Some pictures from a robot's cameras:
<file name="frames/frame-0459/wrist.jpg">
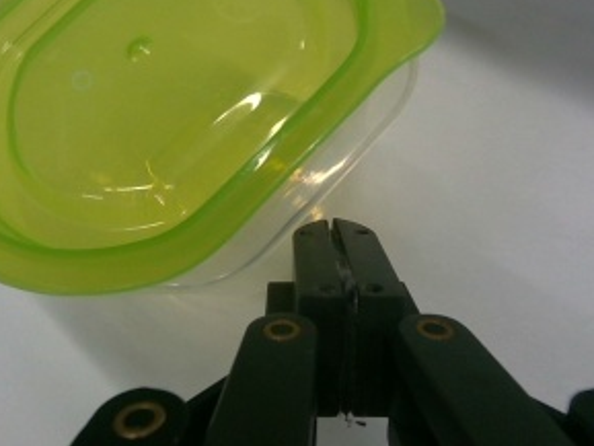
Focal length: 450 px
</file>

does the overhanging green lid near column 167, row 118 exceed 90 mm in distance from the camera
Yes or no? yes
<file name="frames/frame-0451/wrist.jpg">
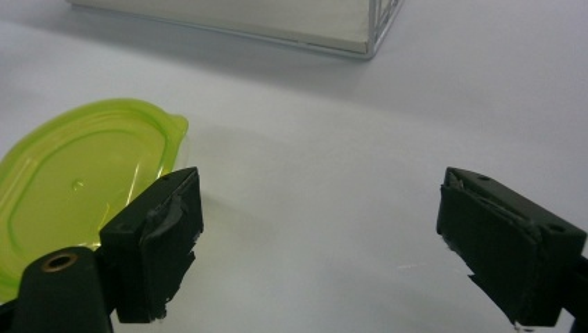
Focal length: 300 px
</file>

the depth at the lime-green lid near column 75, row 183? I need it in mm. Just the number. 171
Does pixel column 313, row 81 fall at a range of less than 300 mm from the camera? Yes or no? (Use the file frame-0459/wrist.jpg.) yes
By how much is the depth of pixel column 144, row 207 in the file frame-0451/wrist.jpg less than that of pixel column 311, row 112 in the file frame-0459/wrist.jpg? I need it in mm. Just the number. 70
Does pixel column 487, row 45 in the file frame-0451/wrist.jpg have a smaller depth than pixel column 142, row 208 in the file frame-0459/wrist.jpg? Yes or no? no
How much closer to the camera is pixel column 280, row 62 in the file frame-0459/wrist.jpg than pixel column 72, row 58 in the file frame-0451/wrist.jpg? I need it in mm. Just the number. 156
